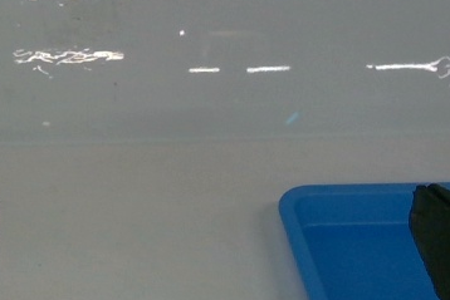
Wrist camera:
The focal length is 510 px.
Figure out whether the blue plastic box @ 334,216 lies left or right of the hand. Right, no doubt.
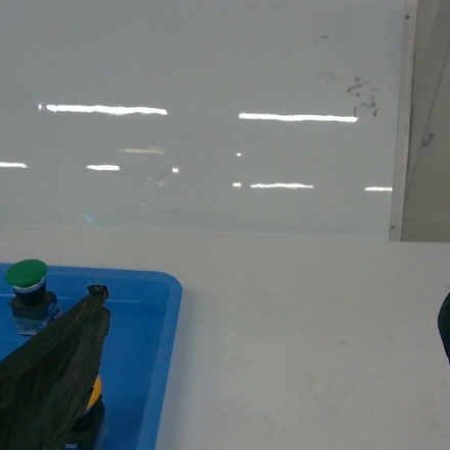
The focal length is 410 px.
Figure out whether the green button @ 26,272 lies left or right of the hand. Left, no doubt.
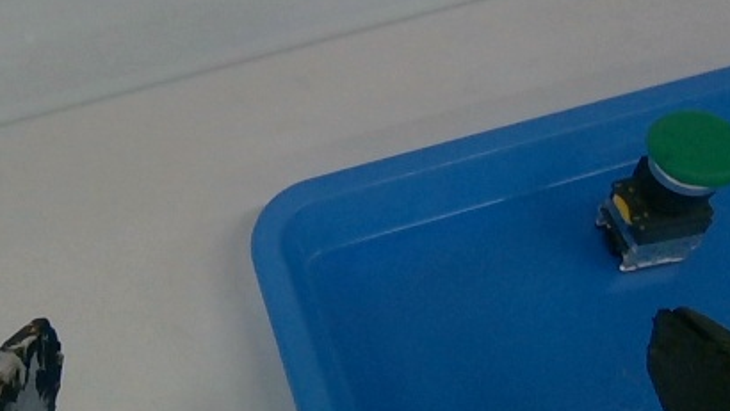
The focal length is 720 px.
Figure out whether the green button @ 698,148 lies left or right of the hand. Right, no doubt.
